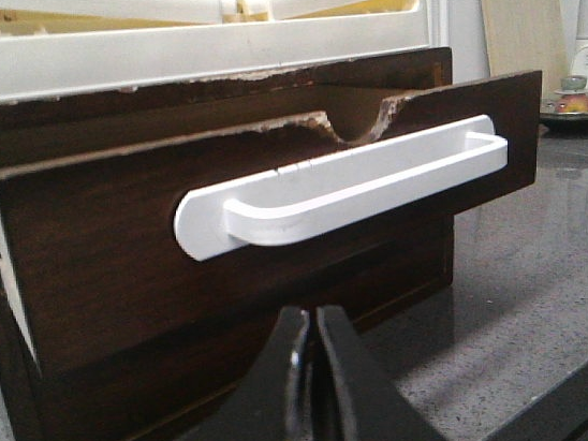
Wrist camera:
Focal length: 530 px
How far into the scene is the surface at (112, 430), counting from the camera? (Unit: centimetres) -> about 30.8cm
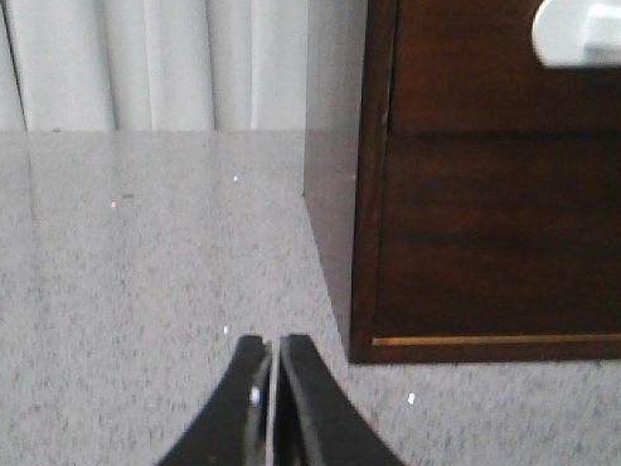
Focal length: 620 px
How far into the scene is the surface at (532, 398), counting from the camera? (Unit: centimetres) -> about 29.5cm
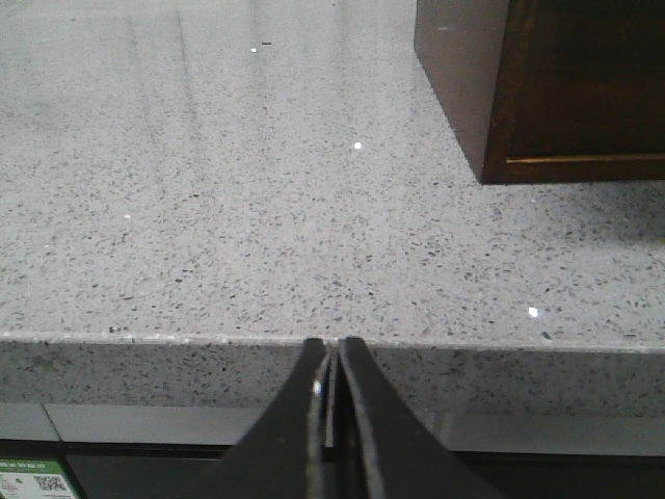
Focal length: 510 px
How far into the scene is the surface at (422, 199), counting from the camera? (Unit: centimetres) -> about 25.9cm
